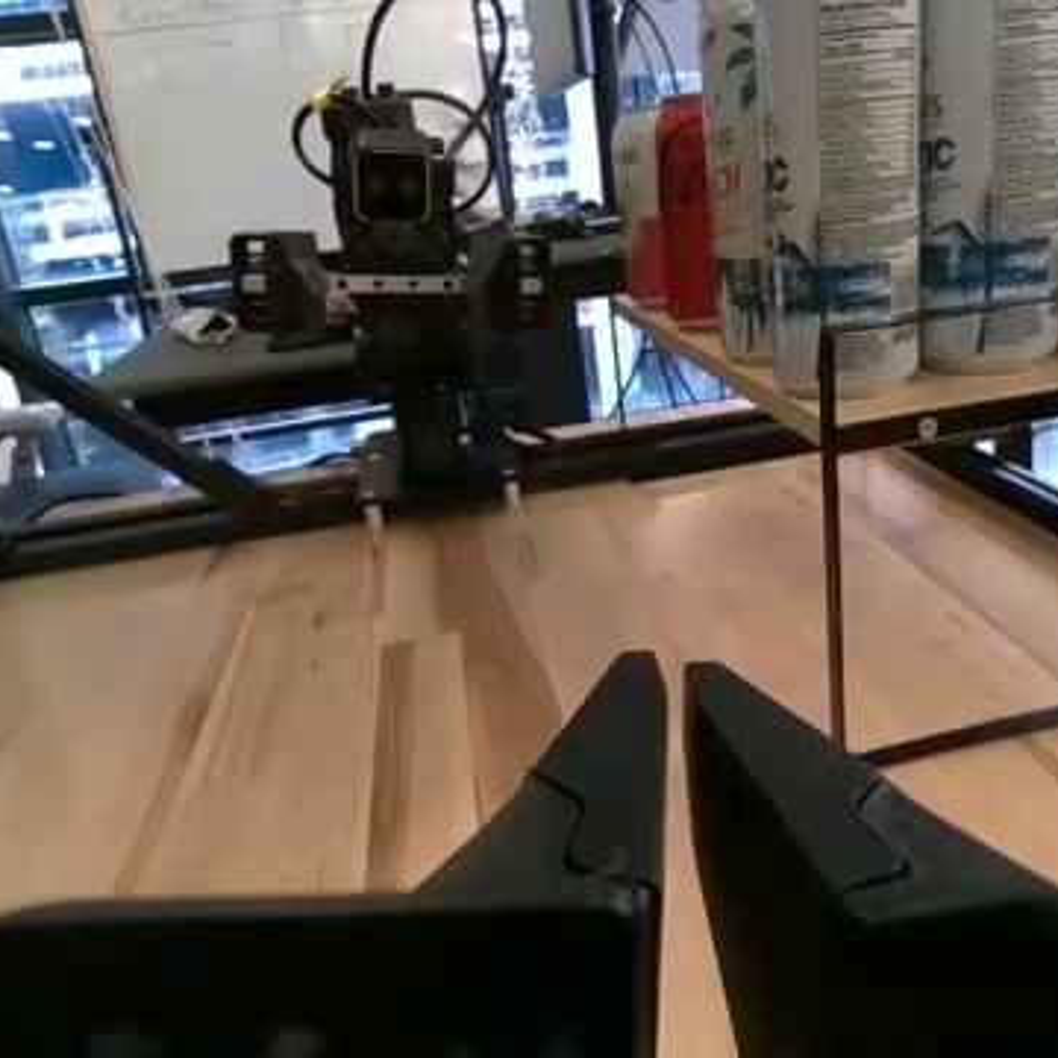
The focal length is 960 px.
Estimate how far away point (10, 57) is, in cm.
316.2
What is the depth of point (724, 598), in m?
0.549
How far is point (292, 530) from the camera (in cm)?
74.0
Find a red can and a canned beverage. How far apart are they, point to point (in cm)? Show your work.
Red can: at (680, 127), depth ≈ 49.2 cm
Canned beverage: at (733, 57), depth ≈ 39.2 cm
Difference across the image ≈ 1.9 cm
Depth difference = 49.2 - 39.2 = 10.0 cm
Distance = sqrt(difference across the image^2 + depth difference^2) = sqrt(1.9^2 + 10.0^2) = 10.2 cm
